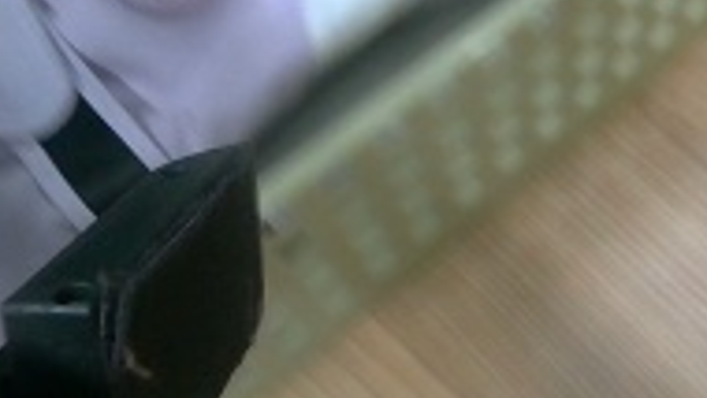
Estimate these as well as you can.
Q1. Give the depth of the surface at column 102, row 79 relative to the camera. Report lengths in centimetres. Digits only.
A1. 21.3

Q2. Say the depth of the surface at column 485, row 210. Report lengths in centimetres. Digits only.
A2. 23.1

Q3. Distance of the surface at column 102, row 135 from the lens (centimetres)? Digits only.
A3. 20.2

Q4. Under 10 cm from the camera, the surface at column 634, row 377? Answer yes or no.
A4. No.

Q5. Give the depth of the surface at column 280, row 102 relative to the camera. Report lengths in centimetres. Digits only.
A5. 21.5

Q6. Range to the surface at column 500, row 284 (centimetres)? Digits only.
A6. 22.4

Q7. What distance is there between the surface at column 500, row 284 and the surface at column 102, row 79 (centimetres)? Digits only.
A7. 11.7

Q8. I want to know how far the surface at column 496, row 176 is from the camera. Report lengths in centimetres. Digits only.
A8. 21.9

